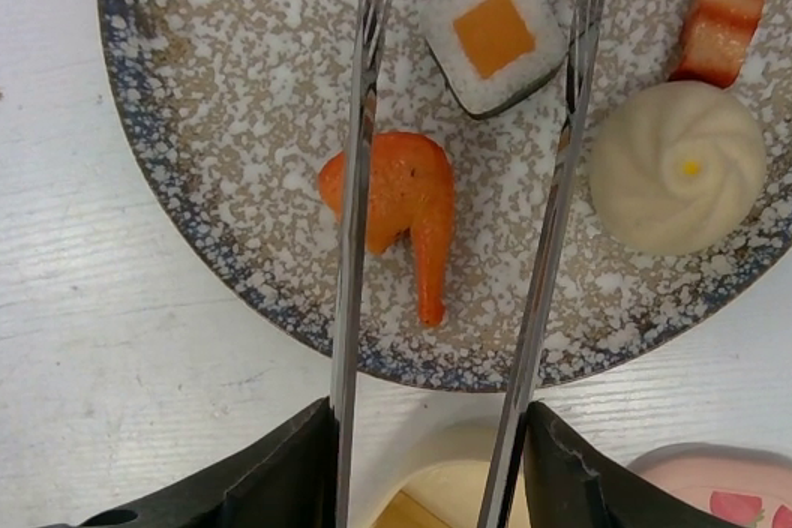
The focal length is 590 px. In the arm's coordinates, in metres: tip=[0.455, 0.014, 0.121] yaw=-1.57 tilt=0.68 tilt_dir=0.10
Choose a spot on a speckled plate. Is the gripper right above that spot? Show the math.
Speckled plate: pixel (230, 71)
Spot straight below the gripper: (456, 344)
Offset right in the image: about -0.087 m
Offset up in the image: about 0.103 m
Image right, in the arm's axes = (cos(yaw), sin(yaw)) = (cos(-1.57), sin(-1.57)) = (0.001, -1.000)
Image up, in the arm's axes = (-sin(yaw), cos(yaw)) = (1.000, 0.001)
Move = offset right * image right + offset up * image up = -0.087 * (0.001, -1.000) + 0.103 * (1.000, 0.001) = (0.103, 0.087) m
Target = tip + move = (0.455, 0.014) + (0.103, 0.087) = (0.558, 0.101) m
Length of the move = sqrt(0.103^2 + 0.087^2) = 0.135 m
Lined up (within 0.02 m)? 0.135 >= 0.02, so no
